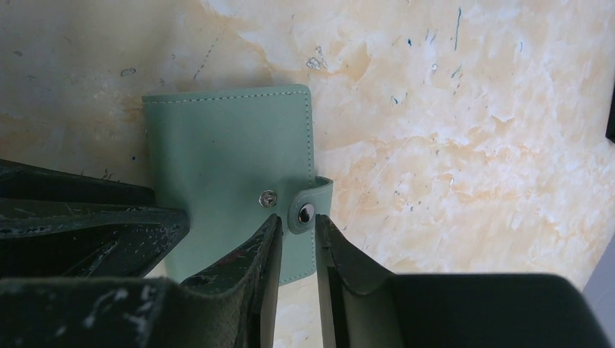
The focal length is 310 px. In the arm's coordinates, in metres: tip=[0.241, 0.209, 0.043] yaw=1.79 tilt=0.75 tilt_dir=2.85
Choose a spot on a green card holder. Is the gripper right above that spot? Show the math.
Green card holder: pixel (229, 137)
Where the gripper would land: (292, 213)
Error right in the image ≈ -0.029 m
Error up in the image ≈ 0.039 m
Image right, in the arm's axes = (cos(yaw), sin(yaw)) = (cos(1.79), sin(1.79)) = (-0.217, 0.976)
Image up, in the arm's axes = (-sin(yaw), cos(yaw)) = (-0.976, -0.217)
Move = error right * image right + error up * image up = -0.029 * (-0.217, 0.976) + 0.039 * (-0.976, -0.217) = (-0.032, -0.037) m
Target = tip + move = (0.241, 0.209) + (-0.032, -0.037) = (0.209, 0.172) m
Length of the move = sqrt((-0.032)^2 + (-0.037)^2) = 0.049 m
Lined up (within 0.02 m)? 0.049 >= 0.02, so no
